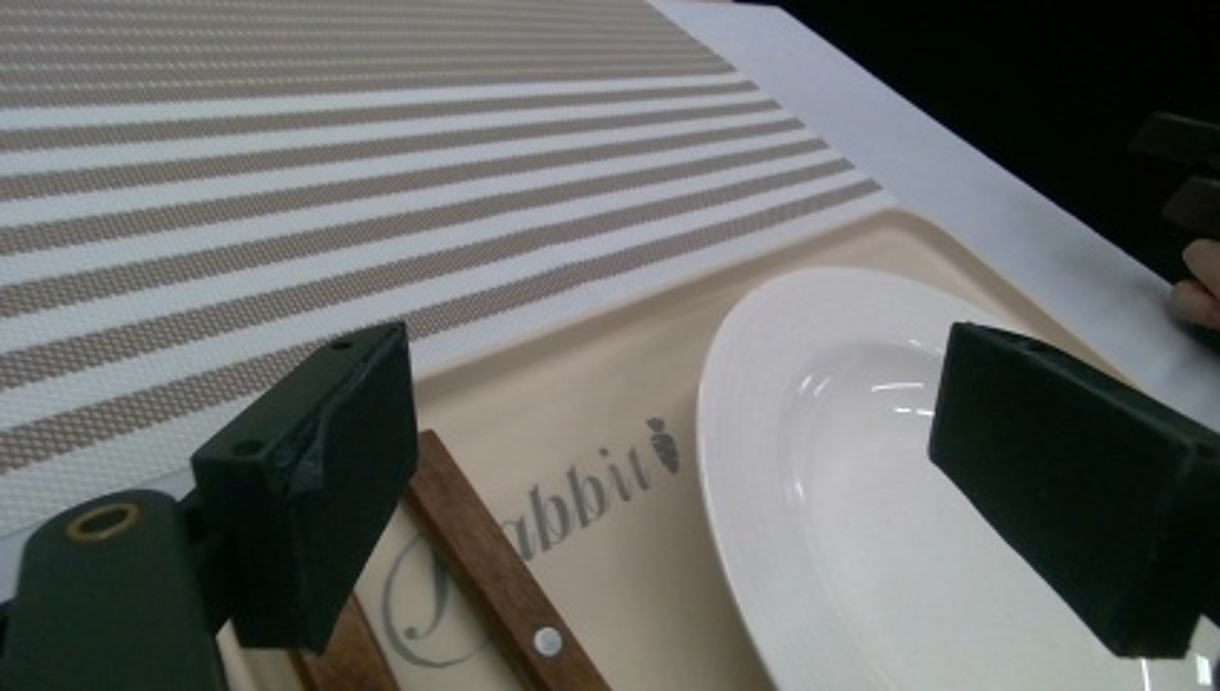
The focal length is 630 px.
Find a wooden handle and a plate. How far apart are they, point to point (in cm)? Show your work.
Wooden handle: at (527, 626), depth ≈ 13.9 cm
Plate: at (890, 600), depth ≈ 19.1 cm
Offset across the image ≈ 10.6 cm
Depth offset = 19.1 − 13.9 = 5.2 cm
Distance = √(offset across the image² + depth offset²) = √(10.6² + 5.2²) = 11.8 cm
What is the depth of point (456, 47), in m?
0.333
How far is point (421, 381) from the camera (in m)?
0.171
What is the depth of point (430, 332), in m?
0.201
